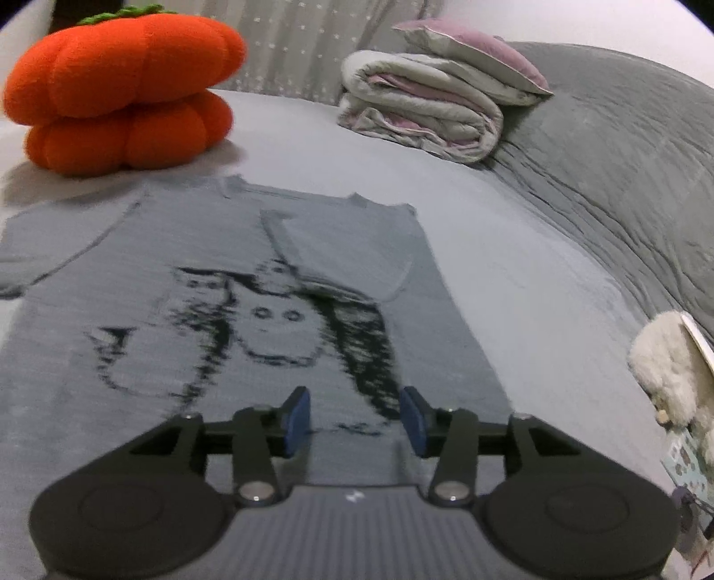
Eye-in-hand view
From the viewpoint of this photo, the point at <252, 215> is 33cm away.
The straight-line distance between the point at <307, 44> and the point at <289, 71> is 23cm.
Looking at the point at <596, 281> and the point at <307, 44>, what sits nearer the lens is the point at <596, 281>.
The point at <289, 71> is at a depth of 174cm.
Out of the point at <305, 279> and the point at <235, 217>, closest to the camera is the point at <305, 279>.
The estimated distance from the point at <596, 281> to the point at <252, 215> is 59cm.
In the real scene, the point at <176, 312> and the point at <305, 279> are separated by 11cm, point to point.
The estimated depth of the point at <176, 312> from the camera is 20cm.
